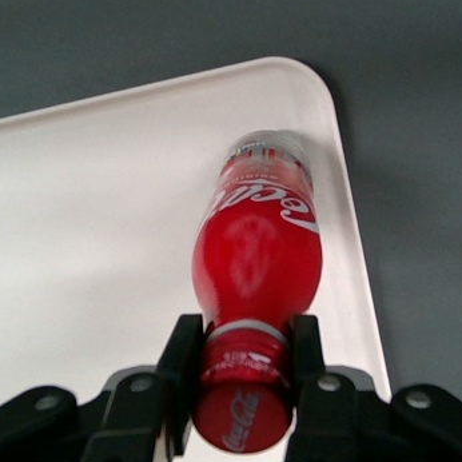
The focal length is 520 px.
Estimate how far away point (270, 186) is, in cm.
20.7
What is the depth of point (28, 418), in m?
0.097
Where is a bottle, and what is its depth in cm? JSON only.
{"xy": [257, 254], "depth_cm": 17.3}
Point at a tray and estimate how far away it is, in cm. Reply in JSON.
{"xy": [16, 247], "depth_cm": 33.4}
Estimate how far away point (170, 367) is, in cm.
11.9
